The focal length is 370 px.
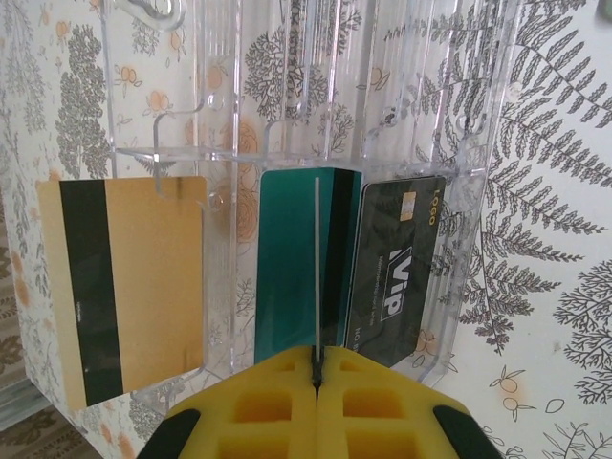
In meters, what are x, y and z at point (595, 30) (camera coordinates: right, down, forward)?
(0.096, -0.067, 0.124)

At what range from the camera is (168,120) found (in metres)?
0.251

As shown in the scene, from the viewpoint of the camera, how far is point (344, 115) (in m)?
0.180

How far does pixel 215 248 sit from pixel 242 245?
0.025 m

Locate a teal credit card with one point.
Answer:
(316, 268)

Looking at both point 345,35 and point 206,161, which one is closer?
point 345,35

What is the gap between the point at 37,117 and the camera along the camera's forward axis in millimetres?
355

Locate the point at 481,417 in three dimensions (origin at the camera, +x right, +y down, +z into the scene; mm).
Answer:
(80, 88, 172)

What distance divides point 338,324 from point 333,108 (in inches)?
4.22

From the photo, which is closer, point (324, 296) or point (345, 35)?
point (324, 296)

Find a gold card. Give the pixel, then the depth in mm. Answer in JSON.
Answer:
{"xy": [134, 287], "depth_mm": 136}

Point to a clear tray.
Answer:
(459, 115)

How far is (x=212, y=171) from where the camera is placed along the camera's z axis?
238mm

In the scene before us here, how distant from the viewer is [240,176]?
22.5cm

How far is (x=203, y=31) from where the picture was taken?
21.9 cm

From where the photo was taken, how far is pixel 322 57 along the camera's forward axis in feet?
0.592

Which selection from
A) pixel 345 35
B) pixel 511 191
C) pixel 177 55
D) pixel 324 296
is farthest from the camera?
pixel 177 55

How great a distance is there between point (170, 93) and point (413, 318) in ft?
0.674

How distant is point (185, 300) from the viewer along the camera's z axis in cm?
14.8

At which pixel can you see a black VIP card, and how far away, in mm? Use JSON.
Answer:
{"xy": [397, 268], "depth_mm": 144}

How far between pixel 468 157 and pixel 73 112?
322mm
